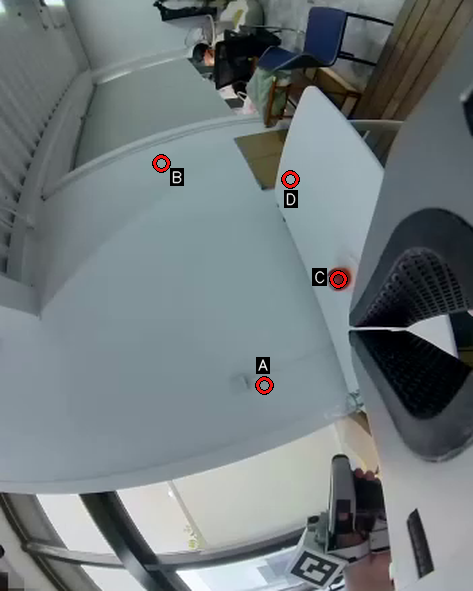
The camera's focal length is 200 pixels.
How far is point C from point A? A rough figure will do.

Approx. 61 cm

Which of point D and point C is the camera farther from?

Point D

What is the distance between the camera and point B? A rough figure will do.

Approx. 141 cm

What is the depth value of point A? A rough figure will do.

Approx. 92 cm

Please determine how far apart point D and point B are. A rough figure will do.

Approx. 112 cm

